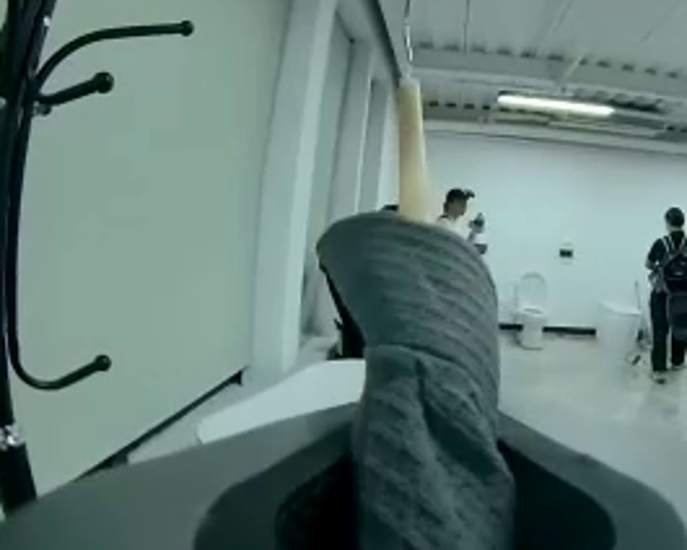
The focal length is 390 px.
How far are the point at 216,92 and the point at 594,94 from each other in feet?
10.96

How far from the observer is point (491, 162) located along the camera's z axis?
366.1 centimetres

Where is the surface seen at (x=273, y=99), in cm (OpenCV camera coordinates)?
(-33.4, -76.5, 165.2)

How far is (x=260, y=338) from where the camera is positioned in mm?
1848

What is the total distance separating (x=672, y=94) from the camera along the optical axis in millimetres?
2331

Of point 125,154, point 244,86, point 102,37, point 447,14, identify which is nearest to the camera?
point 102,37

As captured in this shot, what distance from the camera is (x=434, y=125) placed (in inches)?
146.84

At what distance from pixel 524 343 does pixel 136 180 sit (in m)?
3.78

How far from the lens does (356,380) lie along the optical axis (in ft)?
6.21

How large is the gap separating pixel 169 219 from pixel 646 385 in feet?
11.29

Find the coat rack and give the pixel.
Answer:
(1, 188)

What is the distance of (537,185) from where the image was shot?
11.708 feet

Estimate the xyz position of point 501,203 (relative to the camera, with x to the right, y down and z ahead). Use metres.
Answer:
(1.600, -0.710, 3.707)

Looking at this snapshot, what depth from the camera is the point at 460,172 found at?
3.77 meters

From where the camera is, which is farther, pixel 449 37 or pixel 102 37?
pixel 449 37

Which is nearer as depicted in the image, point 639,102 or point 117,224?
point 117,224

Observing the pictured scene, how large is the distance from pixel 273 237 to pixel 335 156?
1.06 meters

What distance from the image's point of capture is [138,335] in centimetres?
114.7
